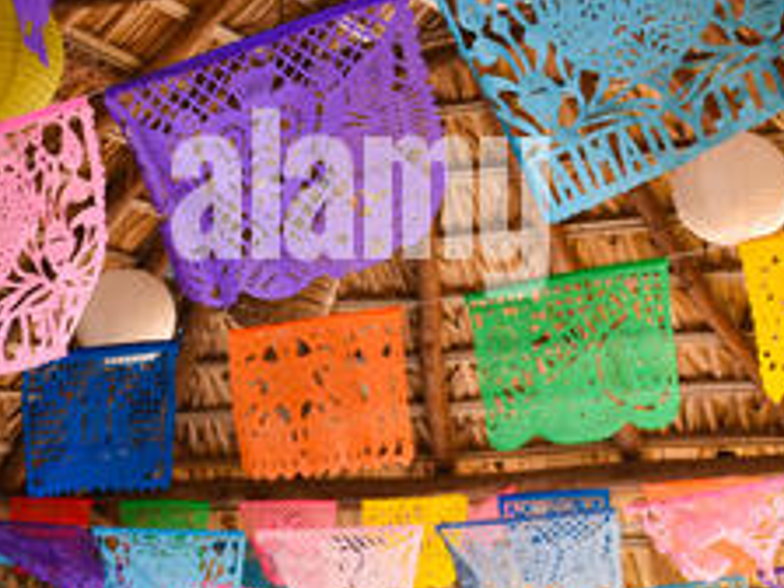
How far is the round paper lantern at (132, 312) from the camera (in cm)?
487.1
